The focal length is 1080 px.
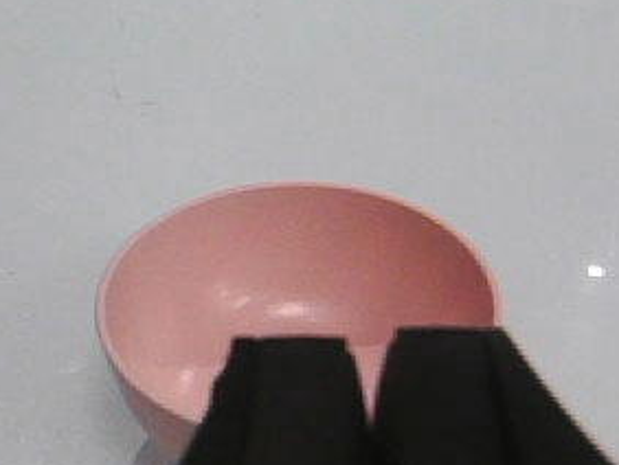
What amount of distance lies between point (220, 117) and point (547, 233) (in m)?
0.19

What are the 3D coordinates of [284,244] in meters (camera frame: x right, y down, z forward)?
(-0.010, 0.004, 0.416)

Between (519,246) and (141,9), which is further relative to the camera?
(141,9)

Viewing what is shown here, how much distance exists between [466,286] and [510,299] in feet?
0.28

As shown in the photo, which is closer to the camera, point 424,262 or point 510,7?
point 424,262

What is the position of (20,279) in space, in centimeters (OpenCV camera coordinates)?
(-12.0, 1.9, 46.0)

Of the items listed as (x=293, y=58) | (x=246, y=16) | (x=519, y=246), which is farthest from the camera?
(x=246, y=16)

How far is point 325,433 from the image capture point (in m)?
0.10

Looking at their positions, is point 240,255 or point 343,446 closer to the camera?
point 343,446

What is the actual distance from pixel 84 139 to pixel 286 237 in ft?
0.59

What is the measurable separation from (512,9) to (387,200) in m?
0.34

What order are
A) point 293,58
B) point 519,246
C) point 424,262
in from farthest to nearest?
point 293,58
point 519,246
point 424,262

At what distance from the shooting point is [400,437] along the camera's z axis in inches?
3.84

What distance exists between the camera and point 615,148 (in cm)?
56.5

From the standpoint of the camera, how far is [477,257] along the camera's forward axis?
38.0 cm

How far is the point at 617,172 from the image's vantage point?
54.5cm

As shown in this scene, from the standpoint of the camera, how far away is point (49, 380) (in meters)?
0.41

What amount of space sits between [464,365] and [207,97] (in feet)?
1.65

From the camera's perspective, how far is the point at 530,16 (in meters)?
0.70

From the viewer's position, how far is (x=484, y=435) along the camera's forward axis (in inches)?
3.82

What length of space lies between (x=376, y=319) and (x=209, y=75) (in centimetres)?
25.7

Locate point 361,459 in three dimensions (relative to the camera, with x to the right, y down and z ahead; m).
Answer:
(0.005, 0.019, 0.096)

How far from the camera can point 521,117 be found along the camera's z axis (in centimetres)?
58.9
